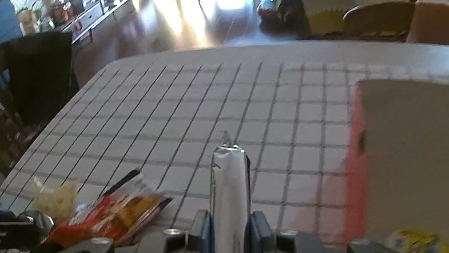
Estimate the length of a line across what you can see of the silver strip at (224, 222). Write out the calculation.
Real span ≈ 1.5 cm
Edges: (209, 222), (250, 222)
Span in pixels = 250 - 209 = 41 px
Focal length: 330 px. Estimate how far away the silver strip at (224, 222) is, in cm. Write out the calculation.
Distance = focal length × real span / span in pixels = 330 × 1.5 / 41 = 12.1 cm
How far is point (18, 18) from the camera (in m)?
2.048
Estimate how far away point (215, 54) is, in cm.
63.5
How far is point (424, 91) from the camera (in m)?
0.291
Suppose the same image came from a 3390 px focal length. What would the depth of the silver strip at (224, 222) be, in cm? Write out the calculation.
Distance = focal length × real span / span in pixels = 3390 × 1.5 / 41 = 124.0 cm
